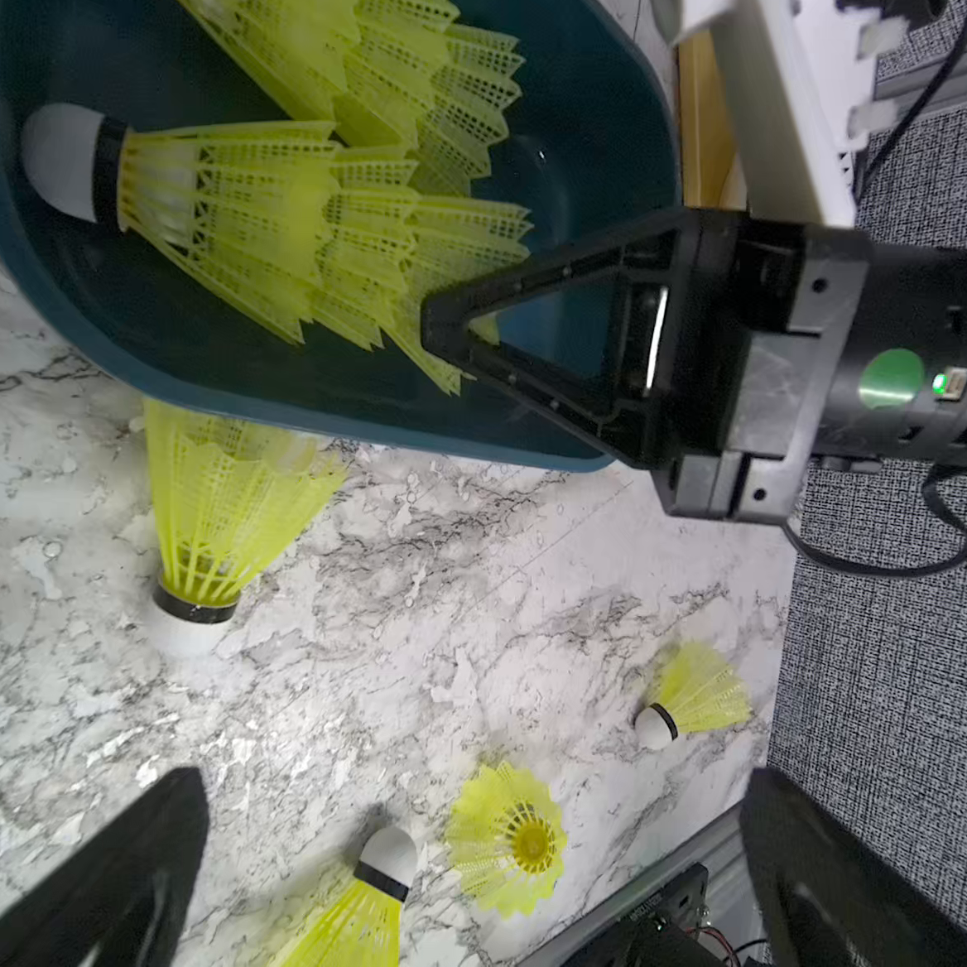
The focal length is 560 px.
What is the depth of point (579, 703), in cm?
36.1
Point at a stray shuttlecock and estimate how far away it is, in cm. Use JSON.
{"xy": [241, 478], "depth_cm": 15.5}
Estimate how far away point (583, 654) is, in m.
0.357
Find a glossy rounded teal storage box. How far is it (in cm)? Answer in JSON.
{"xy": [64, 37], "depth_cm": 15.6}
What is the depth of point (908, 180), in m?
0.596
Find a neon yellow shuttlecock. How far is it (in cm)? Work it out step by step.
Pixel: (506, 824)
Opposite edges: (476, 898), (539, 782)
Size in pixels = √((539 − 476)² + (898 − 782)²) = 132 px
Real size ≈ 7.2 cm
Depth = focal length × real size ÷ size in pixels = 560 × 7.2 ÷ 132 = 30.5 cm
